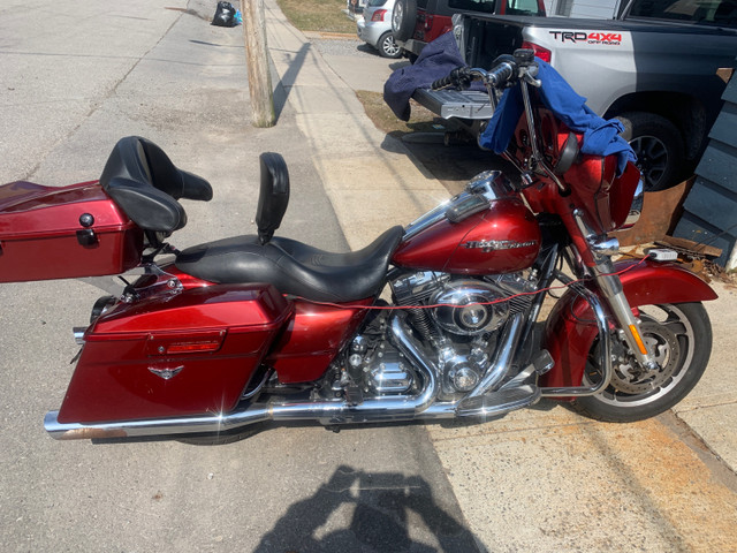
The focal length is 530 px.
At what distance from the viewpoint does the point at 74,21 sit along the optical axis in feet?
46.8

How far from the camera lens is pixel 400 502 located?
2.37 meters

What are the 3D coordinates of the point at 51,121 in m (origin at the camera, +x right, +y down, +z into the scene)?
(-4.08, -1.99, 6.77)

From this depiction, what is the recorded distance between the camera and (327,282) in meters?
2.18

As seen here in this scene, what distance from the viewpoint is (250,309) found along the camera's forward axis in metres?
1.97

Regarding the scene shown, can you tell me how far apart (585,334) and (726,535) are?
39.6 inches

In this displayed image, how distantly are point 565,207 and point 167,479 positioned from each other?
216cm

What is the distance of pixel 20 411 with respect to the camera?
2682mm

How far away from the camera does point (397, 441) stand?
8.75ft

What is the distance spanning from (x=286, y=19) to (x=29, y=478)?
20.7 meters

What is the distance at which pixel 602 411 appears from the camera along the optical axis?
9.09ft

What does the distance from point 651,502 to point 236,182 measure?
4.63 m

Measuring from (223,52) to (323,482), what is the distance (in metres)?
12.6

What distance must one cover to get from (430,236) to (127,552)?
5.83 feet

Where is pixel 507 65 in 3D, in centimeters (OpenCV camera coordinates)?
(54, -82, 205)

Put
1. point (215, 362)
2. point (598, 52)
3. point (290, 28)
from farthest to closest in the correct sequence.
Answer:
point (290, 28) > point (598, 52) > point (215, 362)

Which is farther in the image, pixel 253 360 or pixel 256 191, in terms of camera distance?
pixel 256 191

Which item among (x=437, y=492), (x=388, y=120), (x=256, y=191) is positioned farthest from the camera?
(x=388, y=120)

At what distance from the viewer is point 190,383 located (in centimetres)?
209

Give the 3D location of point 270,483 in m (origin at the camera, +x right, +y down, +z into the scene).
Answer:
(-0.45, 0.95, 2.43)

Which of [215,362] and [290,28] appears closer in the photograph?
[215,362]

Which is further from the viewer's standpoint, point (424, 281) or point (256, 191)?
point (256, 191)

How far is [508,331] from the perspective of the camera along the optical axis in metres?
2.44
